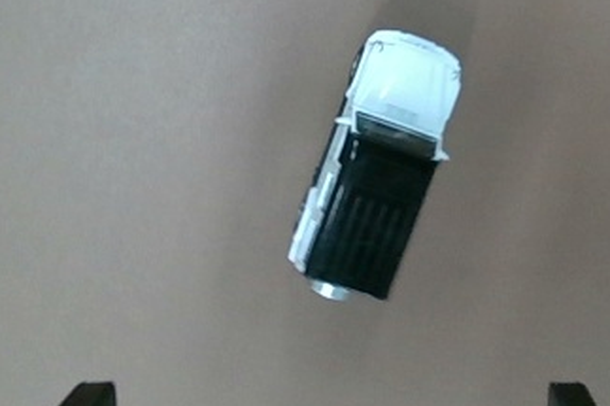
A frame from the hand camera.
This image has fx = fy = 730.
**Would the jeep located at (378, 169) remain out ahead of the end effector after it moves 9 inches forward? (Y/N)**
N.

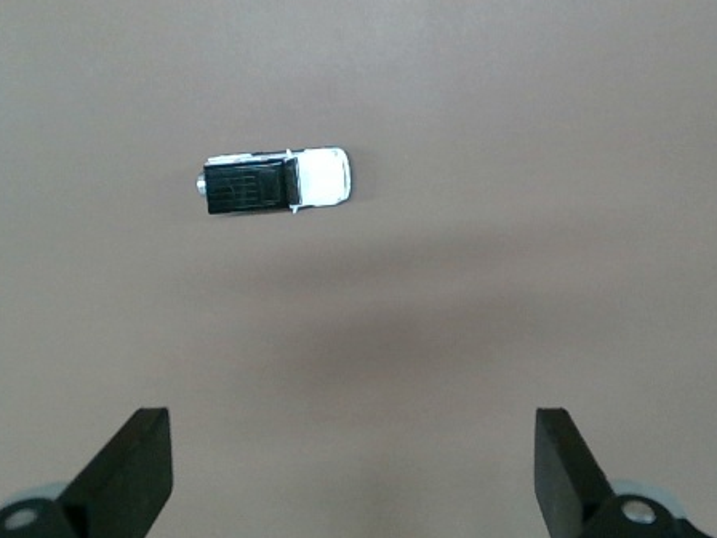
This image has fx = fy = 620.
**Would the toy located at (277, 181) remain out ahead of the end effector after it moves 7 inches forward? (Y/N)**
Y.

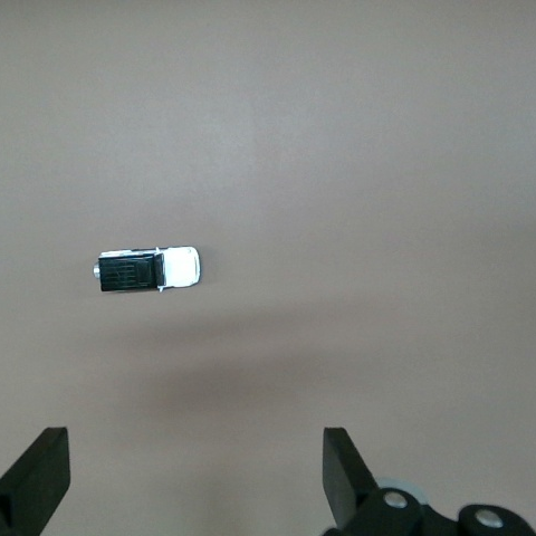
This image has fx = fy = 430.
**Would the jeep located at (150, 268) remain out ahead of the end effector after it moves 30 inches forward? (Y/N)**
N.

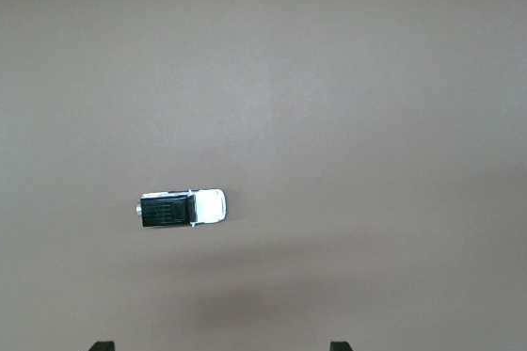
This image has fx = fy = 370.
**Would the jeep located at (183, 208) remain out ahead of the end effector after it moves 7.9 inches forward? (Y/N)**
Y.

